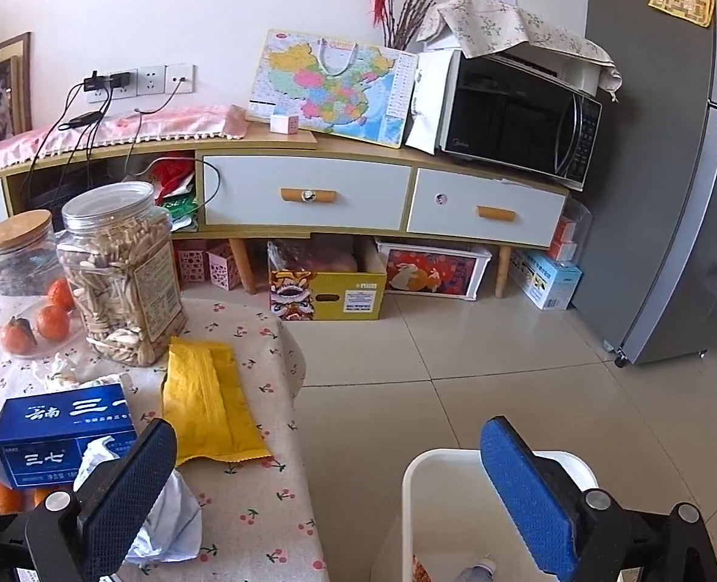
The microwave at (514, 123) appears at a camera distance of 31 in.
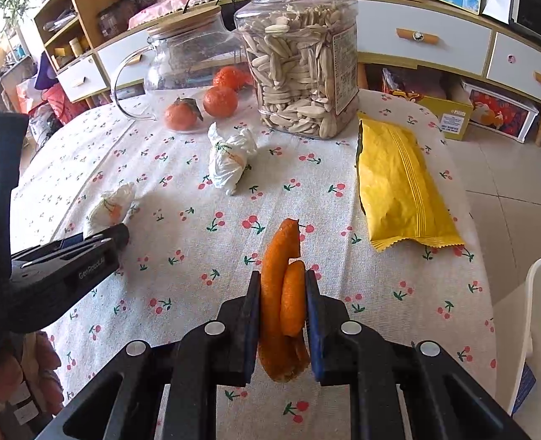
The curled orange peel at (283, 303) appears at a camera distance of 4 in.
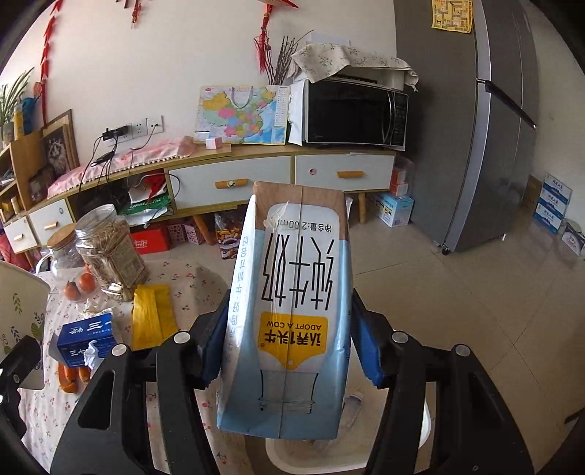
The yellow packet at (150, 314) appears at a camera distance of 11 in.
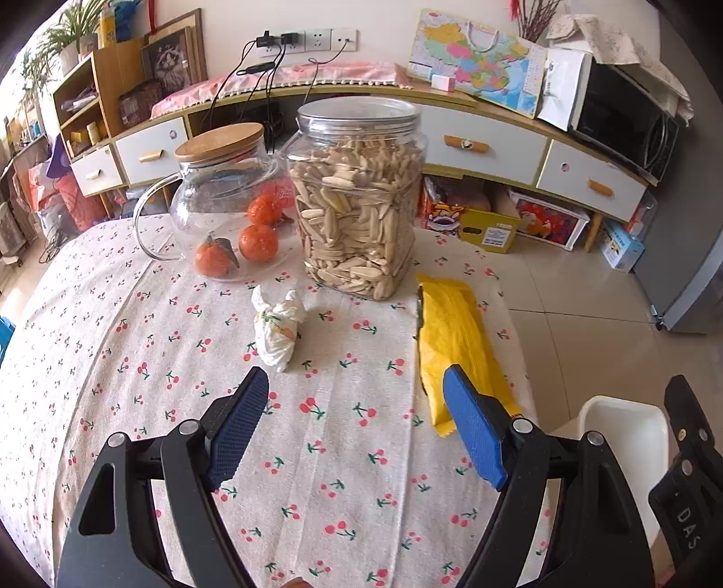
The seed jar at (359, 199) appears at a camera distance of 7 in.
